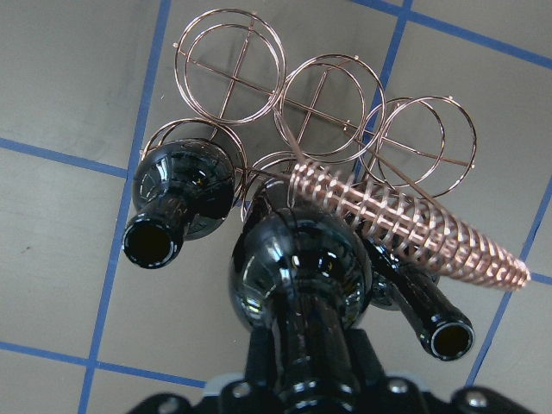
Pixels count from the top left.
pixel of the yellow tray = Can't see any yellow tray
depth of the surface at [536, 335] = 0.521 m
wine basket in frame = Yes
